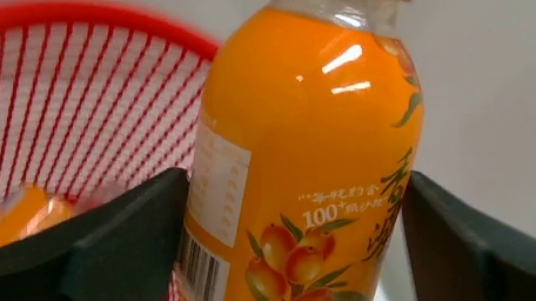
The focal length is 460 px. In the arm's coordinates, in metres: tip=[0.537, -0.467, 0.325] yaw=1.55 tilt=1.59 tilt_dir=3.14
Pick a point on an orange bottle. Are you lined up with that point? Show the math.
Orange bottle: at (306, 135)
Going straight down, the gripper lands at: (291, 179)
Error right in the image: about -0.021 m, ignoring height (the point only appears right of the landing spot because of the viewpoint)
Error up in the image: about -0.013 m, ignoring height (the point only appears above the landing spot because of the viewpoint)
Image right, in the arm's axes = (cos(yaw), sin(yaw)) = (cos(1.55), sin(1.55)) = (0.021, 1.000)
Image up, in the arm's axes = (-sin(yaw), cos(yaw)) = (-1.000, 0.021)
Move = error right * image right + error up * image up = -0.021 * (0.021, 1.000) + (-0.013) * (-1.000, 0.021) = (0.013, -0.021) m
Goal = tip + move = (0.537, -0.467) + (0.013, -0.021) = (0.550, -0.488) m
Distance to move = sqrt(0.013^2 + (-0.021)^2) = 0.025 m
Lined up (within 0.02 m)? 0.025 >= 0.02, so no
